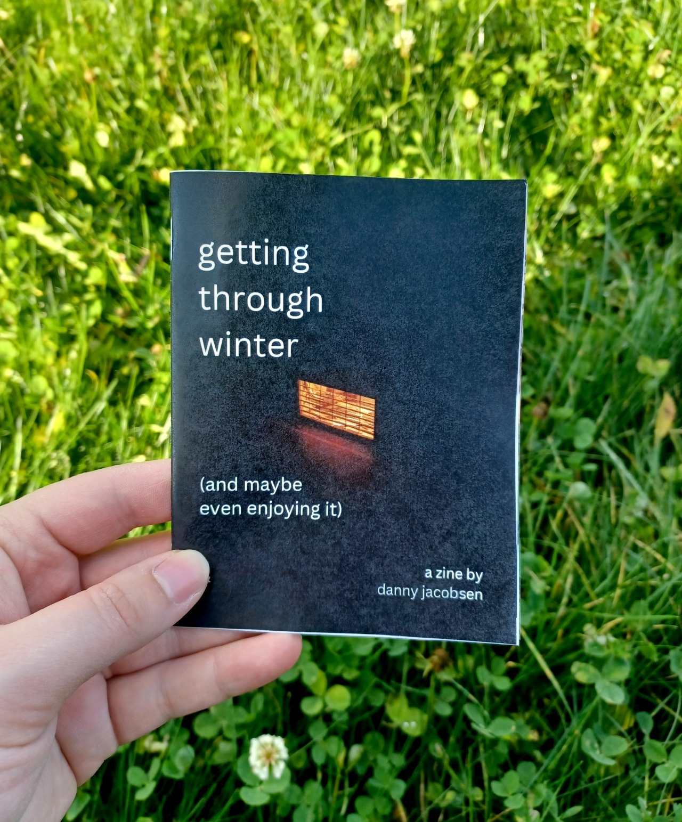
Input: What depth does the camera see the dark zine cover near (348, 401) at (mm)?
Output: Roughly 294 mm
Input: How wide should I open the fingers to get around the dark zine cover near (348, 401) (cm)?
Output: Roughly 10 cm
